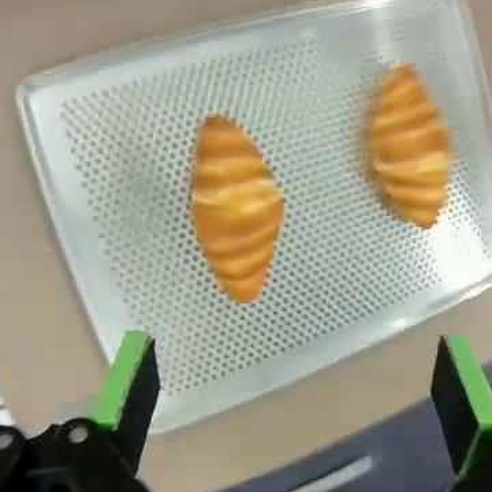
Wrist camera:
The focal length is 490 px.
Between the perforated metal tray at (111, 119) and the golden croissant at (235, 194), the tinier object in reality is the golden croissant.
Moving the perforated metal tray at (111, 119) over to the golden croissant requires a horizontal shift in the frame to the right.
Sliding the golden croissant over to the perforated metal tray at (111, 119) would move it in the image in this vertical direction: up.
